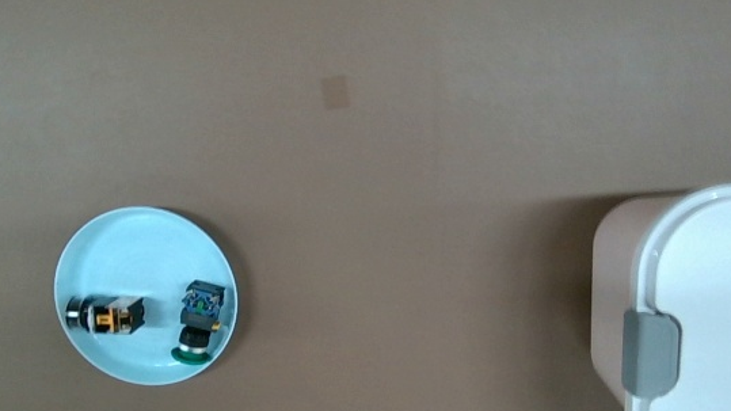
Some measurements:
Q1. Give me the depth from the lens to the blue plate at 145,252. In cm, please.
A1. Around 53.3 cm.

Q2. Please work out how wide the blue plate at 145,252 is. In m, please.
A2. Around 0.185 m.

